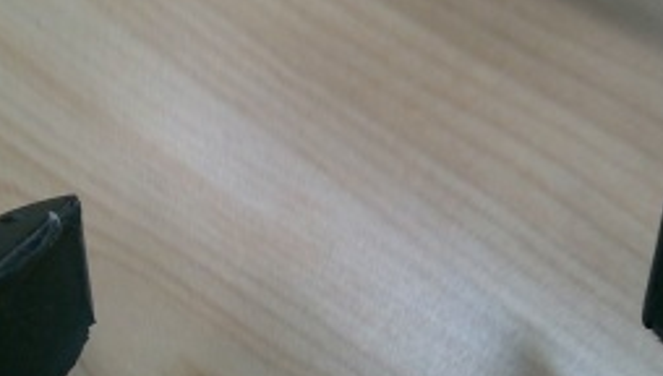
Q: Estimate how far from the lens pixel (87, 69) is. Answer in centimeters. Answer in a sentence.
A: I'd say 15.6 centimetres.
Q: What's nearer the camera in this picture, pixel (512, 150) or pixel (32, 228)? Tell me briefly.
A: Closer: pixel (32, 228)
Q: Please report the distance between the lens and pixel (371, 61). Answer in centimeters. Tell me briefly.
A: Approximately 15.8 centimetres.
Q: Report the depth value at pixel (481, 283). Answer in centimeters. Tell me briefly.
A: Somewhere near 12.9 centimetres.
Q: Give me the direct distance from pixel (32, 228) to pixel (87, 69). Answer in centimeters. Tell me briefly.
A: Close to 9.6 centimetres.
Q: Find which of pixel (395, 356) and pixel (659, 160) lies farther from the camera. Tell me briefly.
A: Pixel (659, 160), I'd say.
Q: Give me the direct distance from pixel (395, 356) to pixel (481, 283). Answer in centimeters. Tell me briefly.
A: ~2.6 centimetres
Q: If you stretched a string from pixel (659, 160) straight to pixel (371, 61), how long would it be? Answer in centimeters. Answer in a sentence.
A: The distance is about 7.8 centimetres.
